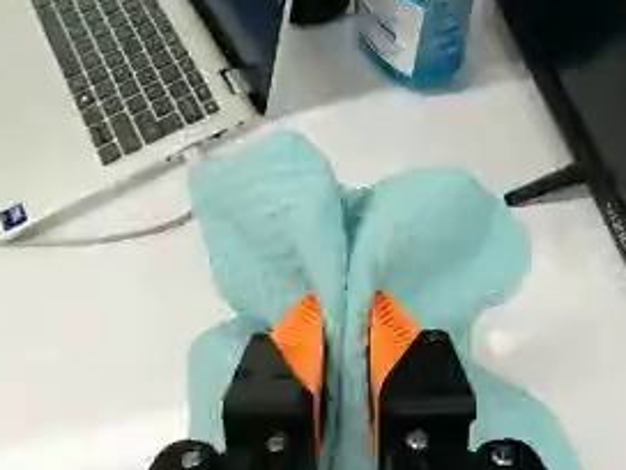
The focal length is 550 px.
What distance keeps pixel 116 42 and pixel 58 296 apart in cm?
23.0

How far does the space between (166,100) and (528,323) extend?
33.1cm

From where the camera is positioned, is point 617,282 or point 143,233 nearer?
point 617,282

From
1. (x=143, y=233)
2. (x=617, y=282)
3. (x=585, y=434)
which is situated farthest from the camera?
(x=143, y=233)

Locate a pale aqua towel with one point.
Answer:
(445, 247)

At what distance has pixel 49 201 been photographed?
43.3 cm

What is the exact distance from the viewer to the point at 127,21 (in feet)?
1.647

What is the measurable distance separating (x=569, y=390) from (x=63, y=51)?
1.605 ft

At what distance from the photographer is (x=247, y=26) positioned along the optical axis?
42.7 centimetres

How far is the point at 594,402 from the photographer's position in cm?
34.5

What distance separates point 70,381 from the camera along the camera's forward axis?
38.6 centimetres

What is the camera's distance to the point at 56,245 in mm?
430

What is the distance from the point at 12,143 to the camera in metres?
0.458

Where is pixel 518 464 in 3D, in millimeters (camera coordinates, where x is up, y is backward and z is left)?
(-50, -119, -45)

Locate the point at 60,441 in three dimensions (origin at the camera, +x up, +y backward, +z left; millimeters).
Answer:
(-134, -370, 164)

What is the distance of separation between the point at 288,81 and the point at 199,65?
3.07 inches

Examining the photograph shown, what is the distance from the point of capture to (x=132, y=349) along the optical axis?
391 mm

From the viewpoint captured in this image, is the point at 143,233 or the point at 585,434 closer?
the point at 585,434
